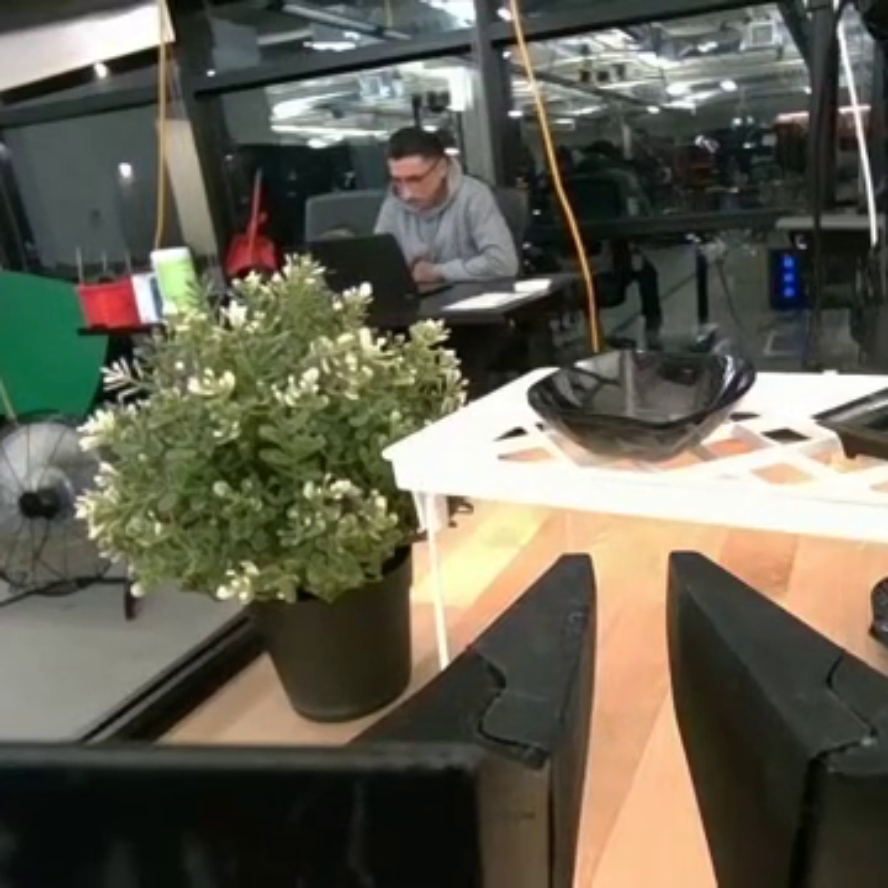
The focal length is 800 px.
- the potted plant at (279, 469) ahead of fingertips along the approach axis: 19.3 centimeters
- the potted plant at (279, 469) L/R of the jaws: left
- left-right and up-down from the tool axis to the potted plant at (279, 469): left 12.0 centimeters, down 5.7 centimeters
